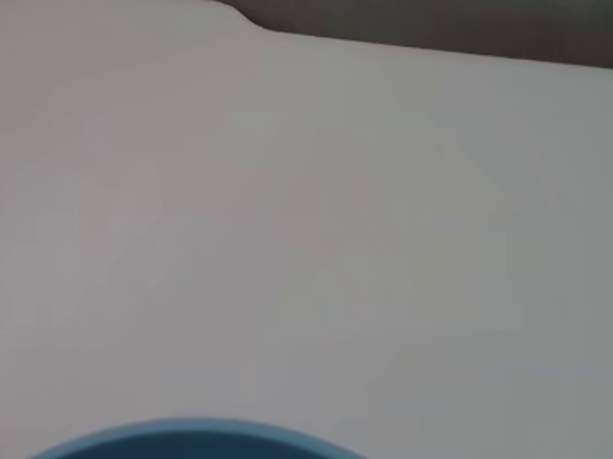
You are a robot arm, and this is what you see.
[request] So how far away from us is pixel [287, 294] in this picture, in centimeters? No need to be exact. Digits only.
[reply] 43
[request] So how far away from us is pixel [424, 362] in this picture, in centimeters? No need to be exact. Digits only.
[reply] 38
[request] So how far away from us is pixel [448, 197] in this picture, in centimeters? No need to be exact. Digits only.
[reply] 46
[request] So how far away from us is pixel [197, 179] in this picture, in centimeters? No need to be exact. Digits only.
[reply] 50
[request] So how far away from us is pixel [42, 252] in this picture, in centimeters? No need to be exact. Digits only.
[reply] 48
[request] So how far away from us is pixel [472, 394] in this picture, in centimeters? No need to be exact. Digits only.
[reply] 37
